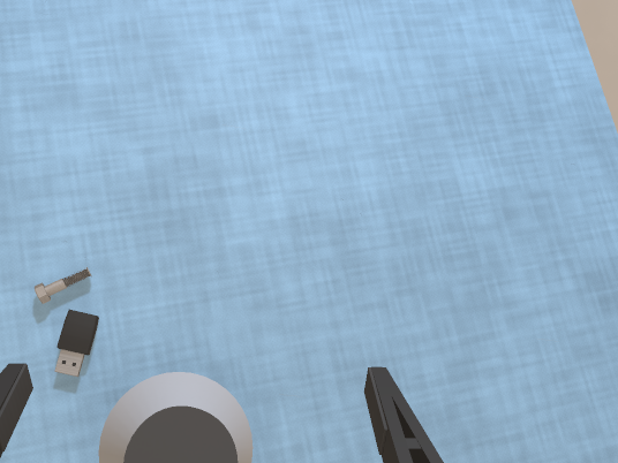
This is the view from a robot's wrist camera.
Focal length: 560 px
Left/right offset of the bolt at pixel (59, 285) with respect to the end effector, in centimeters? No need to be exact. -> 9 centimeters to the left
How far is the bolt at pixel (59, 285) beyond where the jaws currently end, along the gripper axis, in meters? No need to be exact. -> roughly 0.16 meters
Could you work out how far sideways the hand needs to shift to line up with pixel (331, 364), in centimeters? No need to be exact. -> 6 centimeters to the right
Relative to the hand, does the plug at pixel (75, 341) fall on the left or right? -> left
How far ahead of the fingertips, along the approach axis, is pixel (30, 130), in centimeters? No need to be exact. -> roughly 22 centimeters
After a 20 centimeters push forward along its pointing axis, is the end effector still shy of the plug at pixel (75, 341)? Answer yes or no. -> no
